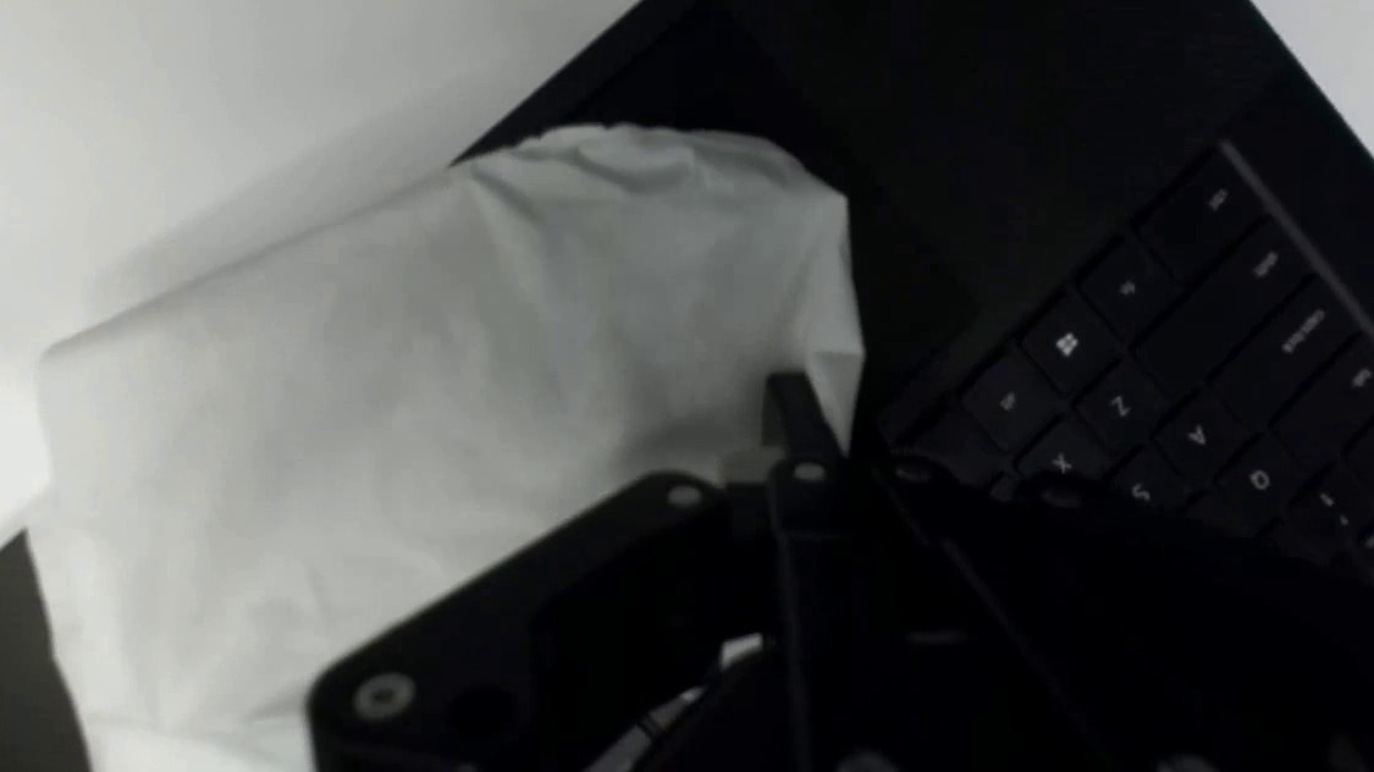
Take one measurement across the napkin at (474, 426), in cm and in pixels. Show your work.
Physical span ≈ 15.9 cm
Endpoints: (48, 615), (850, 261)
Apparent span = √((850 - 48)² + (615 - 261)²) = 877 px
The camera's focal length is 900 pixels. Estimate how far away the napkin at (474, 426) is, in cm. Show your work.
Depth = focal length × physical span / apparent span = 900 × 15.9 / 877 = 16.3 cm
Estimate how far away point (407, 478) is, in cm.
16.4
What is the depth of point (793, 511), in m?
0.118
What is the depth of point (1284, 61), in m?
0.208
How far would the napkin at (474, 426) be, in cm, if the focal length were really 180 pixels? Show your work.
Depth = focal length × physical span / apparent span = 180 × 15.9 / 877 = 3.3 cm
